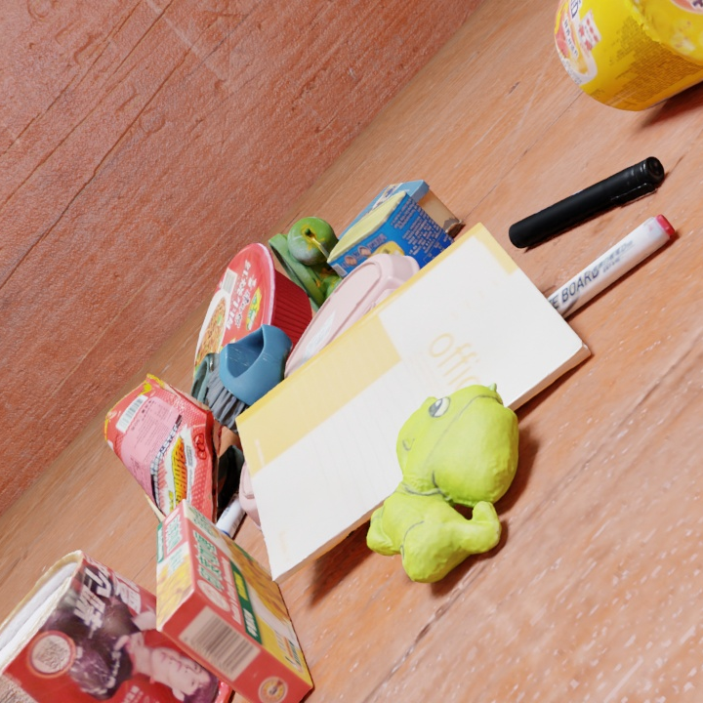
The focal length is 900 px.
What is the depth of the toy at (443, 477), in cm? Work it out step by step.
Endpoints: (483, 385), (417, 582)
True span ≈ 9.8 cm
Span in the image = √((483 − 417)² + (582 − 385)²) = 208 px
Distance from the camera = focal length × true span / span in the image = 900 × 9.8 / 208 = 42.4 cm
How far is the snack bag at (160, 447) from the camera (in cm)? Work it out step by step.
Endpoints: (130, 391), (215, 518)
True span ≈ 13.3 cm
Span in the image = √((215 − 130)² + (518 − 391)²) = 153 px
Distance from the camera = focal length × true span / span in the image = 900 × 13.3 / 153 = 78.2 cm
